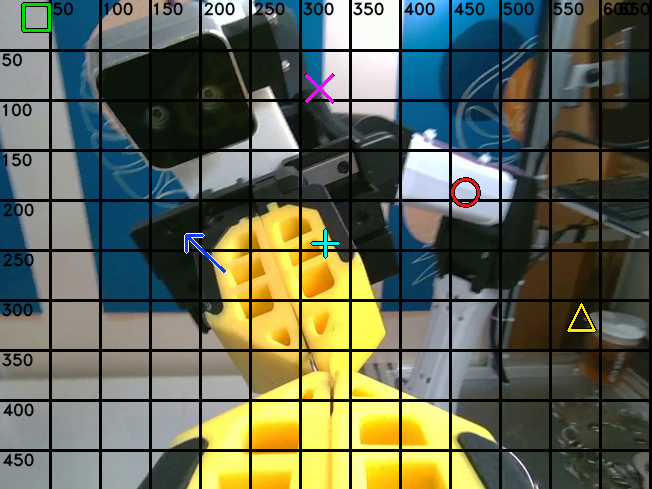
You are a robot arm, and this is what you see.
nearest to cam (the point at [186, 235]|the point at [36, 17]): The point at [186, 235]
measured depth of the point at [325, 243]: 0.13 m
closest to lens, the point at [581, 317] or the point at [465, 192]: The point at [465, 192]
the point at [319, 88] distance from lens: 0.66 m
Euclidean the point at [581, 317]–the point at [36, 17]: 1.33 m
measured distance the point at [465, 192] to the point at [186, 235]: 0.28 m
